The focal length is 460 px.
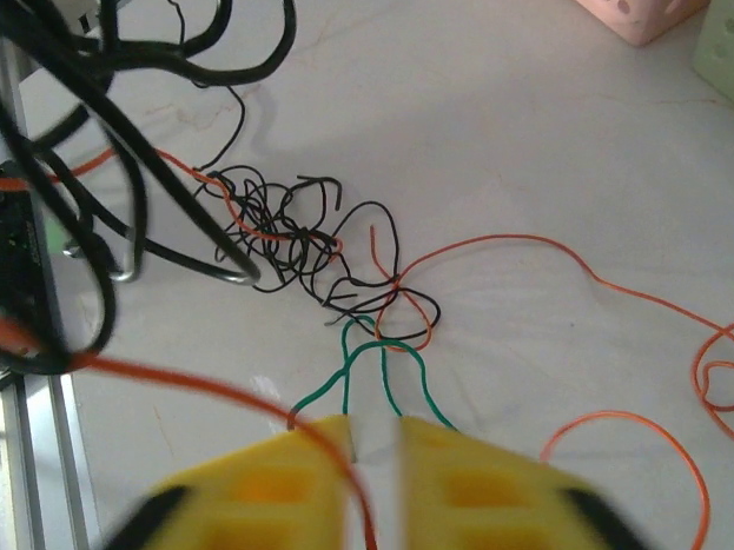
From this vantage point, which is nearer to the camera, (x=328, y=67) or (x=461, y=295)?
(x=461, y=295)

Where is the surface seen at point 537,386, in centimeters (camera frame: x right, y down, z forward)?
(8.1, 5.3, 21.8)

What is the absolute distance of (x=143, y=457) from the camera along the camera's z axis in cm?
27.2

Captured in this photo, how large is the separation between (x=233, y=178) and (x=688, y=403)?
289 mm

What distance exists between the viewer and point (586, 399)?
210 mm

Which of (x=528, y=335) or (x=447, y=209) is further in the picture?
(x=447, y=209)

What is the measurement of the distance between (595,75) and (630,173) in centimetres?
6.6

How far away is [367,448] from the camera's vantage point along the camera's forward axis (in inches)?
9.19

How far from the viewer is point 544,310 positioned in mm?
228

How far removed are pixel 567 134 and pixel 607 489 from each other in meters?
0.18

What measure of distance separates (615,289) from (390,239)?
0.12 metres

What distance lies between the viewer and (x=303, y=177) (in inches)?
11.85

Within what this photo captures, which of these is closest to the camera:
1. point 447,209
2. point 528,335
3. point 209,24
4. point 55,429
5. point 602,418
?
point 602,418

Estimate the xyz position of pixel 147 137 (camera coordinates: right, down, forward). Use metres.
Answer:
(-0.173, -0.109, 0.364)

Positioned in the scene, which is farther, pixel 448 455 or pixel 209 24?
pixel 209 24

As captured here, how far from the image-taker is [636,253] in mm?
223

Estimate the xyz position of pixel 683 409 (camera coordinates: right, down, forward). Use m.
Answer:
(0.136, 0.058, 0.197)

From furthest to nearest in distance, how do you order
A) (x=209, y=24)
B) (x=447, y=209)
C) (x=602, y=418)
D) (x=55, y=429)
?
1. (x=209, y=24)
2. (x=55, y=429)
3. (x=447, y=209)
4. (x=602, y=418)

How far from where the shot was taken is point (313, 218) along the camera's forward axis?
28.9cm

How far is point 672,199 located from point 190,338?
0.28 meters

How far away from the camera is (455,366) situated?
233 mm

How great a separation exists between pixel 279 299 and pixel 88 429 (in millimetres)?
149

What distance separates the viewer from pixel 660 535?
0.610 ft
